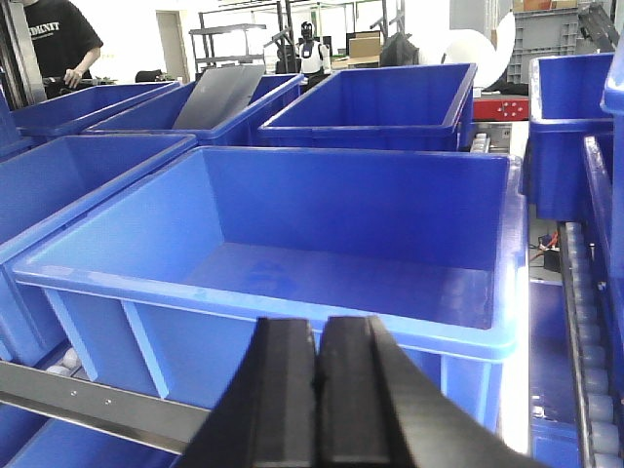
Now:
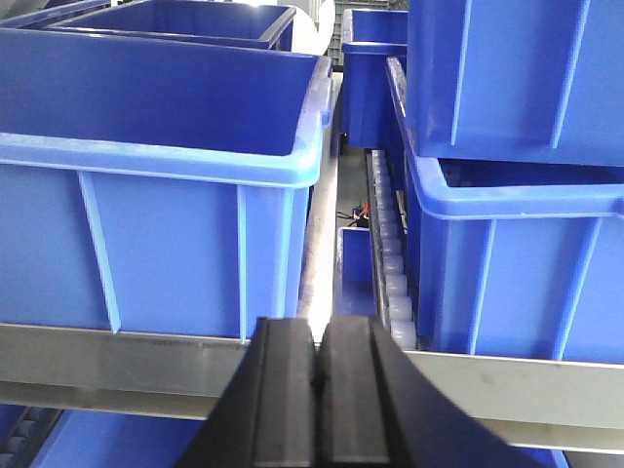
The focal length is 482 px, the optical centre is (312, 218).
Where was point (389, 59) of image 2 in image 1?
[586, 140]
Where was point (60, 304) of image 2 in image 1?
hidden
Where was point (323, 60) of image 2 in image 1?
[513, 173]
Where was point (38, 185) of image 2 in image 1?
hidden
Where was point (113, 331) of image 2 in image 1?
hidden
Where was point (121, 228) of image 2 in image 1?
hidden
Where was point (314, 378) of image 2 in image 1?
on the gripper
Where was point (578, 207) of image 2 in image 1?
out of view
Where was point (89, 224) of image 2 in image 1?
hidden
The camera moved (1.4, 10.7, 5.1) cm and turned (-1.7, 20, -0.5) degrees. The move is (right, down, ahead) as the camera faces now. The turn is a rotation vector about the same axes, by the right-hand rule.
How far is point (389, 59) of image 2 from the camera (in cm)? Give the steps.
Same point in image 1: (586, 140)
Lens distortion: small
Without the rotation = (586, 140) rotated by (1.7, -20, 0.5) degrees = (395, 137)
Parallax in y = 137 - 59 = 78 px
Pixels from centre = 137 - 218 = -81 px
Depth = (focal length * move down - pixels from centre * move ahead) / parallax = (482 * 10.7 - (-81) * 5.1) / 78 = (5157.4 - (-413.1)) / 78 = 5570.5 / 78 = 71.4 cm
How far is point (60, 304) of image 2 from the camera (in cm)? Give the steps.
Same point in image 1: hidden, so can't triangulate
Depth by eye: about 36.5 cm
